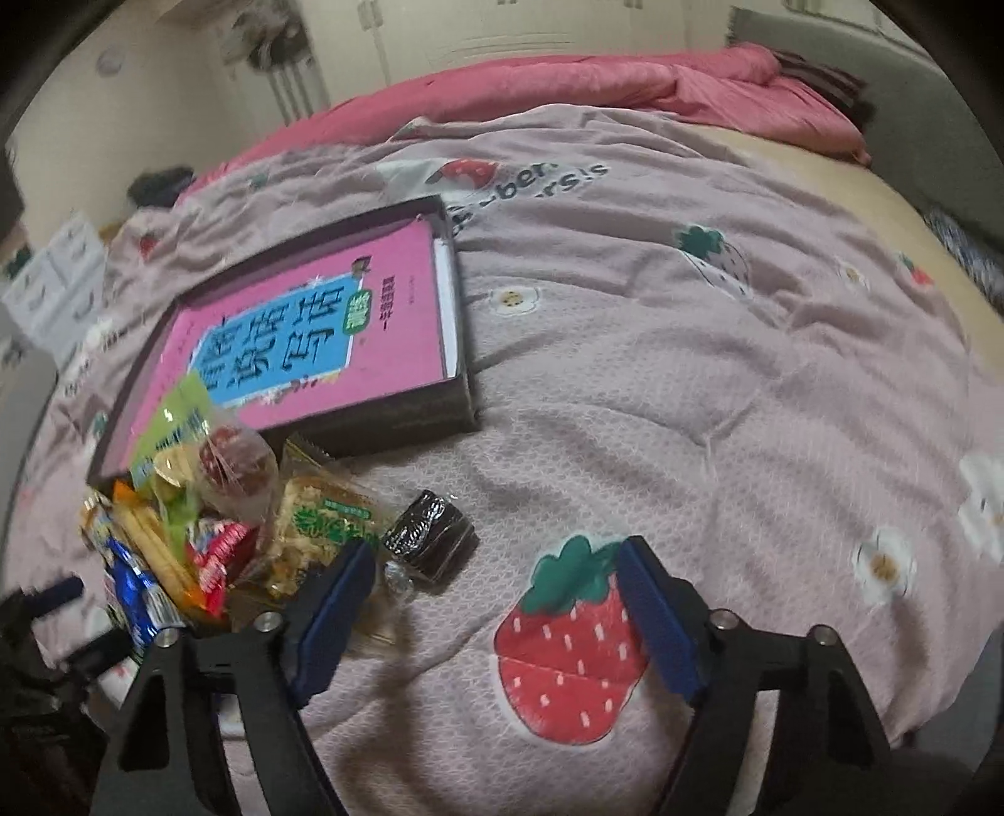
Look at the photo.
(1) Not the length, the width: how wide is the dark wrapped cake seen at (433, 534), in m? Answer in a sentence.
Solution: Measured across, the dark wrapped cake seen at (433, 534) comes to 0.031 m.
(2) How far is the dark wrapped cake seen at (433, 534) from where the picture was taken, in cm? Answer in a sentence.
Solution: The dark wrapped cake seen at (433, 534) is at a depth of 13.7 cm.
